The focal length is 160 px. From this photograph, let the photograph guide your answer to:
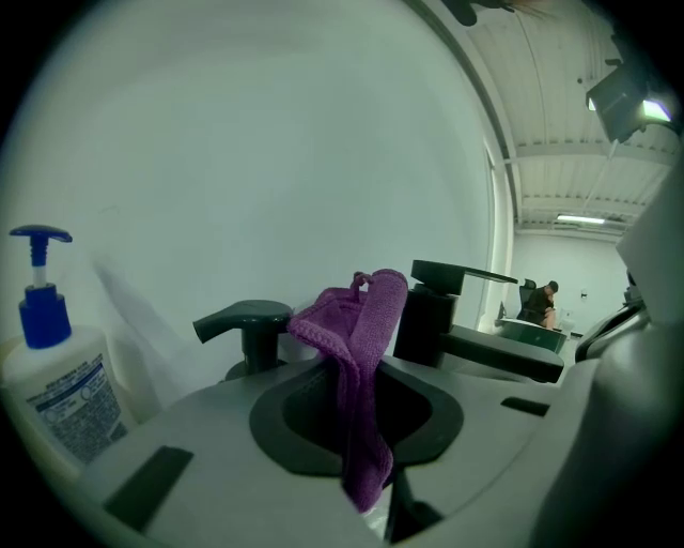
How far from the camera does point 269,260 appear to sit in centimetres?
11.6

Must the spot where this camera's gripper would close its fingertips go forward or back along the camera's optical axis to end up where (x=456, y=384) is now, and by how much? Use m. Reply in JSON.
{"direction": "back", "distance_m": 0.057}

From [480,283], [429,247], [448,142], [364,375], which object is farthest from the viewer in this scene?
[480,283]

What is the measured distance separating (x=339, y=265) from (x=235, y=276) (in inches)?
3.49

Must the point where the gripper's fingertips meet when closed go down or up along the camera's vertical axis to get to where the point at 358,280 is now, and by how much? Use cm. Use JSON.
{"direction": "up", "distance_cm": 4.9}

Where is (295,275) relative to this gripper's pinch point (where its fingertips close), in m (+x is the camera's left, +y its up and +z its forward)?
(0.048, 0.053, 0.020)

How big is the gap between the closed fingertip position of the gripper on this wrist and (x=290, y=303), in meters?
0.064

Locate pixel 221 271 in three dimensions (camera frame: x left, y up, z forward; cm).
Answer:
(8.6, 0.2, 9.7)

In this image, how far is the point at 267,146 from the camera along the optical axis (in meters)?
0.100

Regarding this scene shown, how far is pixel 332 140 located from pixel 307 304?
0.157 meters

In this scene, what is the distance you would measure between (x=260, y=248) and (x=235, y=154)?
7.4cm

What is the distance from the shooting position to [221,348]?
10.0 cm

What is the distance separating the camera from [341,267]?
154 mm

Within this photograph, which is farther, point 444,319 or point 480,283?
point 480,283

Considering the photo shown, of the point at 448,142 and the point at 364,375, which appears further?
the point at 448,142

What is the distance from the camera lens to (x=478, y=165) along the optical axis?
439 millimetres

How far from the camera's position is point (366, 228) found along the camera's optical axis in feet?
0.540

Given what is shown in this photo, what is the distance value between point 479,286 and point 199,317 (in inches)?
28.95

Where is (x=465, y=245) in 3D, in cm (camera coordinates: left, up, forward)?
(-30.9, 7.5, 35.4)

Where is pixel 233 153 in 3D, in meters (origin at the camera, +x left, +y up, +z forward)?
(0.081, 0.089, 0.088)

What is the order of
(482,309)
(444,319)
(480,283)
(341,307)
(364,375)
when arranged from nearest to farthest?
(364,375), (341,307), (444,319), (480,283), (482,309)

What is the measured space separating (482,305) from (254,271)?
846mm

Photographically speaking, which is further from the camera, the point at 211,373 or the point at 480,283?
the point at 480,283

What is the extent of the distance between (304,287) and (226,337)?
0.074 m

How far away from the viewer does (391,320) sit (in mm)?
94

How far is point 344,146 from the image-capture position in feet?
0.449

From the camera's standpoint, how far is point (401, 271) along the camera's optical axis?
8.13 inches
